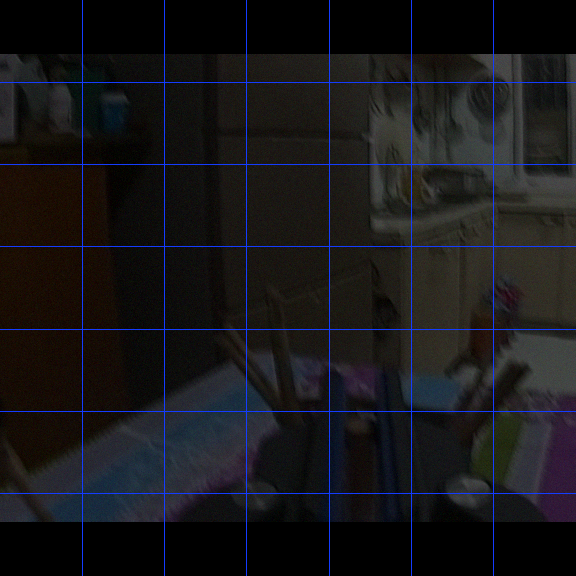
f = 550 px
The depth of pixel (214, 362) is 114.2cm.
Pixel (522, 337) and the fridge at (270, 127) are 242.7cm apart.
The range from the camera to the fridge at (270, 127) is 110.8cm.
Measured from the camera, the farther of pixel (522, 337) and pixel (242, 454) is pixel (522, 337).
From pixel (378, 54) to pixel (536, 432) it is 256.2cm.
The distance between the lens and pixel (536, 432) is 60.1cm.
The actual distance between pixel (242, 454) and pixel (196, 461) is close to 5.3cm.
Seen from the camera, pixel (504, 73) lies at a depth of 322.3cm.
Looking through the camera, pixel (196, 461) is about 60.6cm away.
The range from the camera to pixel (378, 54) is 272.7cm.
